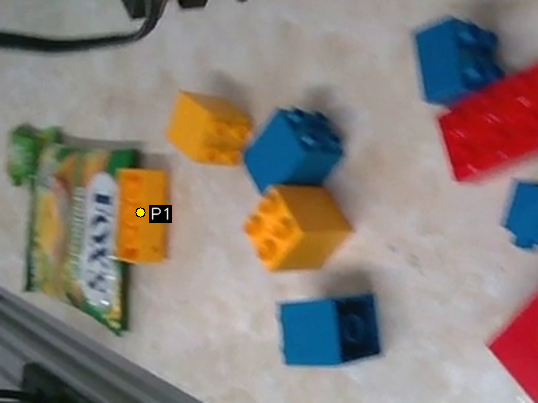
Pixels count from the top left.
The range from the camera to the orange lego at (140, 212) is 17 inches.
